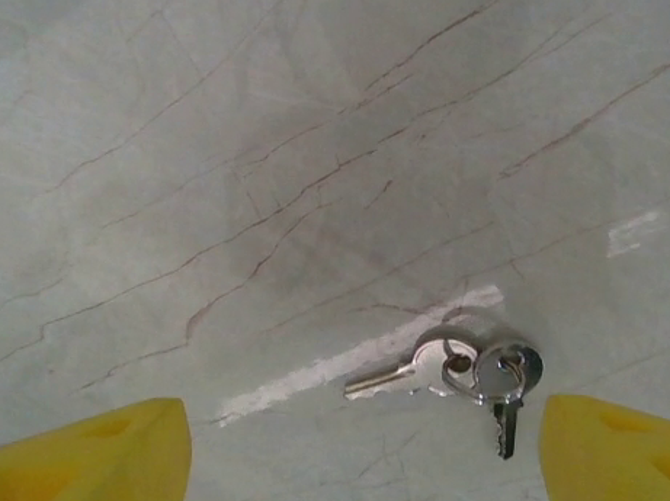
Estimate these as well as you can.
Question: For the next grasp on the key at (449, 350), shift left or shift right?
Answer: In the photo, the key at (449, 350) is found to the right of the gripper.

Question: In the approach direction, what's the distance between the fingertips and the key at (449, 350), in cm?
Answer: For the fingertips to be even with the key at (449, 350), the arm must advance 2.4cm.

